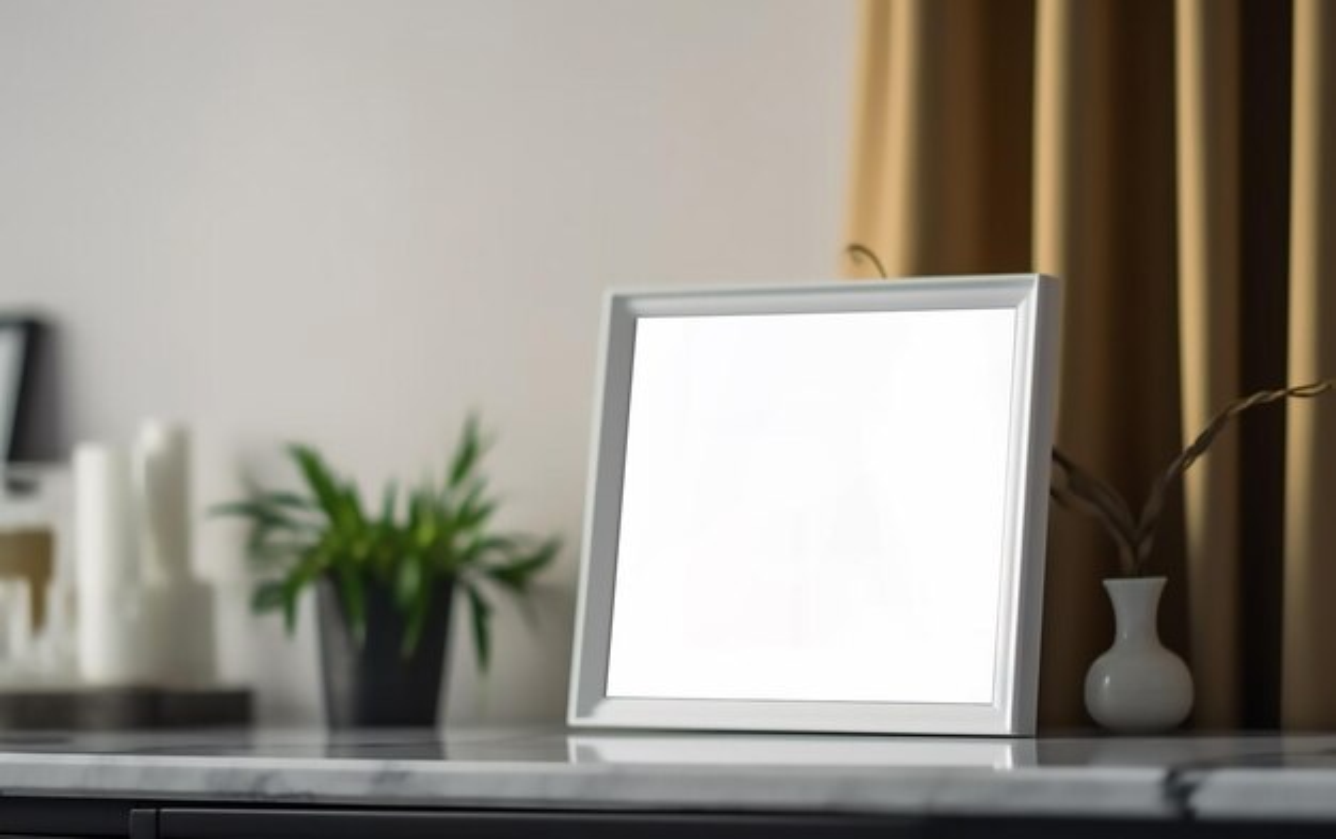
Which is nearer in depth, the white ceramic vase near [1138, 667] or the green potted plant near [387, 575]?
The white ceramic vase is nearer.

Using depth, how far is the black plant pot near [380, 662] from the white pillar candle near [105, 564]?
Straight line: 24.0 centimeters.

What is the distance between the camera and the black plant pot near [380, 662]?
I'd say 207.6 centimeters.

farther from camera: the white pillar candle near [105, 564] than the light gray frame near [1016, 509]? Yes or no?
yes

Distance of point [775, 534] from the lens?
185.5 centimeters from the camera.

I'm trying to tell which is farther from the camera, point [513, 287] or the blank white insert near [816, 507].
Point [513, 287], I'd say.

